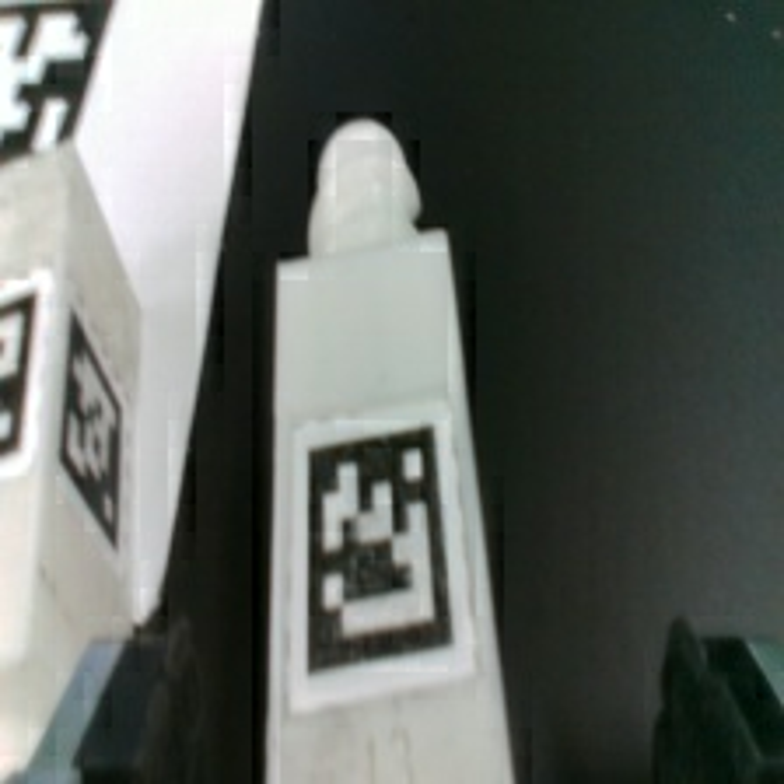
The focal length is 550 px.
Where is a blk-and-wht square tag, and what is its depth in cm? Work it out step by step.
Position in the image: (379, 544)
Endpoints: (309, 553), (441, 544)
Size in the image = √((441 − 309)² + (553 − 544)²) = 132 px
Real size ≈ 1.9 cm
Distance = focal length × real size / size in the image = 550 × 1.9 / 132 = 7.9 cm
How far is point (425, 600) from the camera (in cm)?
7.5
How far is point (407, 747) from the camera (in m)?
0.068
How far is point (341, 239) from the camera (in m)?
0.106
